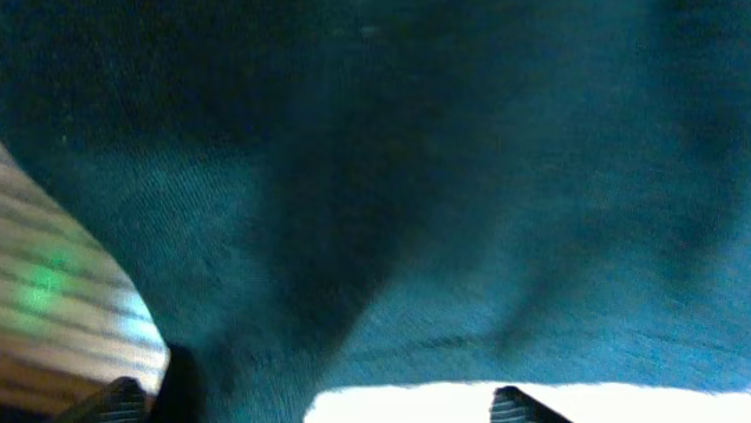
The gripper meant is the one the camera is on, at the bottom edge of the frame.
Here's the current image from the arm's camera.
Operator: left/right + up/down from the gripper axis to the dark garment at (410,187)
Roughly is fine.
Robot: 2 cm right, 5 cm up.
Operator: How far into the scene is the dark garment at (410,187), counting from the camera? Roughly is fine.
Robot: Approximately 8 cm.
